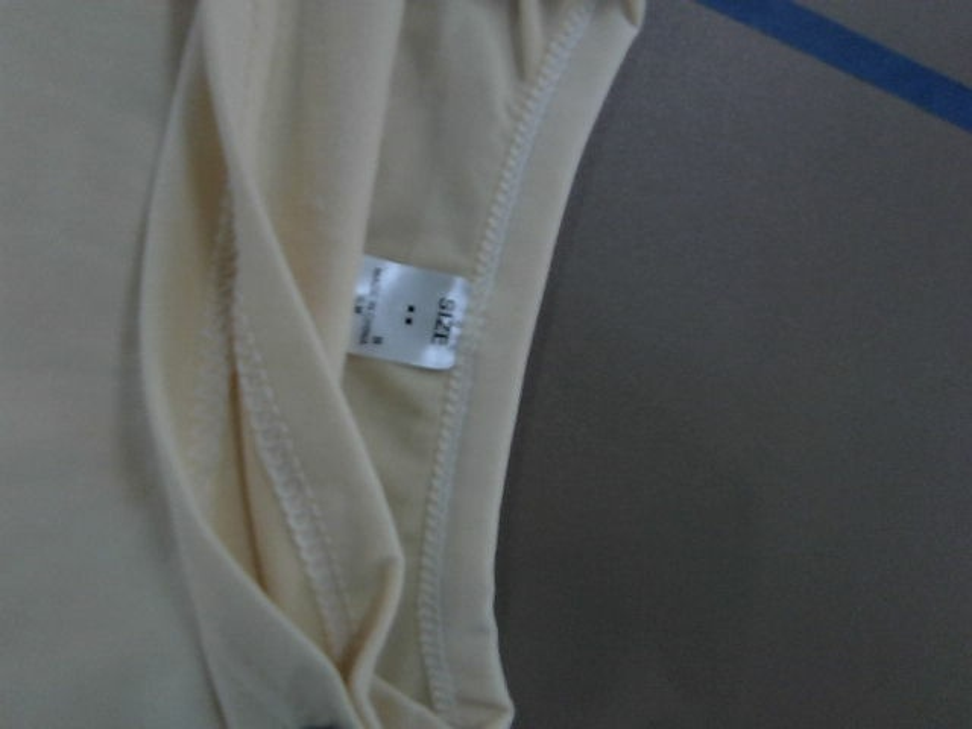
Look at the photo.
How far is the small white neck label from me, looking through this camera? Its depth is about 5.8 inches.
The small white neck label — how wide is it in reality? Something like 0.9 inches.
